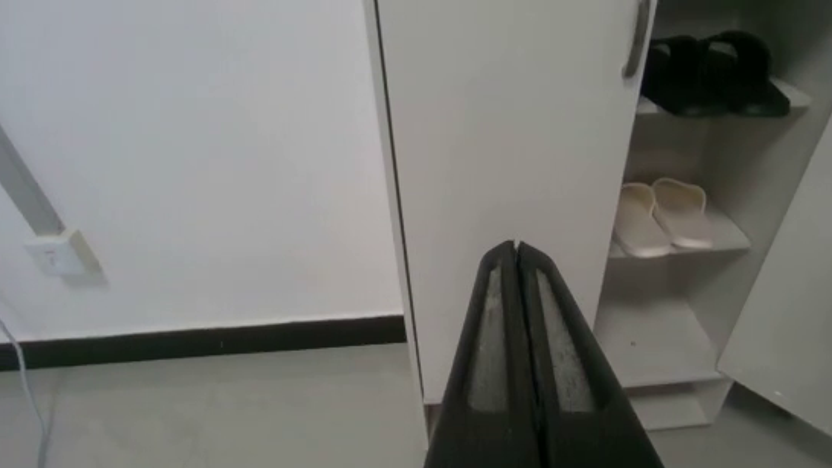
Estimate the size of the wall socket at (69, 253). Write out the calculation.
Actual size ≈ 7.8 cm
Opposite edges: (37, 262), (88, 248)
Size in pixels = √((88 − 37)² + (262 − 248)²) = 53 px
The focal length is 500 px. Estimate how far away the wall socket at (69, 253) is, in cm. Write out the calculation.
Depth = focal length × actual size ÷ size in pixels = 500 × 7.8 ÷ 53 = 73.6 cm
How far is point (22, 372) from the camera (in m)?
0.921
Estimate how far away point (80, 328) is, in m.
0.886
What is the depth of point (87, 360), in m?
0.922
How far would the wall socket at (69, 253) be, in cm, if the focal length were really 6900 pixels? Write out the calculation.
Depth = focal length × actual size ÷ size in pixels = 6900 × 7.8 ÷ 53 = 1015.5 cm
